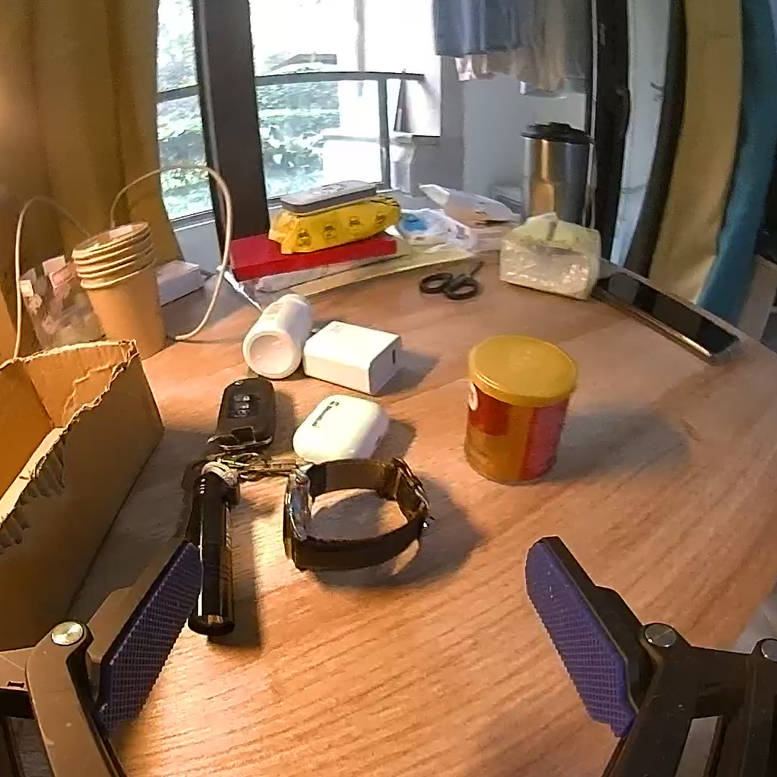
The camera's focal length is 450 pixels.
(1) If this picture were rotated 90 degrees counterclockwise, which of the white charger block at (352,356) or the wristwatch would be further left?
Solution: the white charger block
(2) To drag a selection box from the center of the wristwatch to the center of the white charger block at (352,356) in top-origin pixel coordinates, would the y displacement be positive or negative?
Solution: negative
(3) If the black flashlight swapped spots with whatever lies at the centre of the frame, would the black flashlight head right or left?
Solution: right
